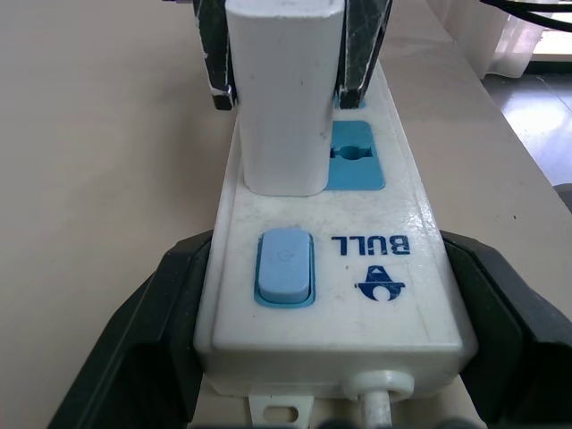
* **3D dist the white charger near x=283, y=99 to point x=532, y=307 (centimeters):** 6.2
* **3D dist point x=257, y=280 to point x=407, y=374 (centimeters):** 3.9
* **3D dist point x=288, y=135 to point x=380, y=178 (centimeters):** 3.3
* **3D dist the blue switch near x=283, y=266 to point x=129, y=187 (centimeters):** 9.0
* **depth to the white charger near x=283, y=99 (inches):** 2.9
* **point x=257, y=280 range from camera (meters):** 0.078
